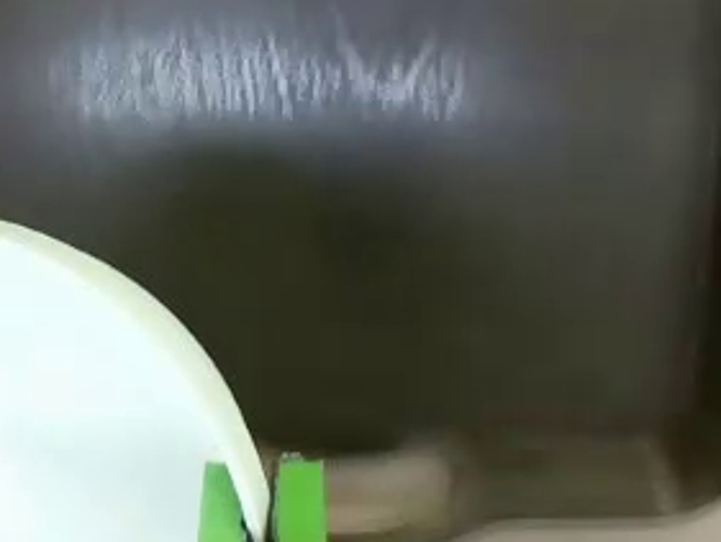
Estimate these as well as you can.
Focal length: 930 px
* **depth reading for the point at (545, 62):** 28.7 cm
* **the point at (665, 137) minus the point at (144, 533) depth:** 14.1 cm
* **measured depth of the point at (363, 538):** 29.4 cm
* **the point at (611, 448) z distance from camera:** 31.6 cm
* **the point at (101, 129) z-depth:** 28.9 cm
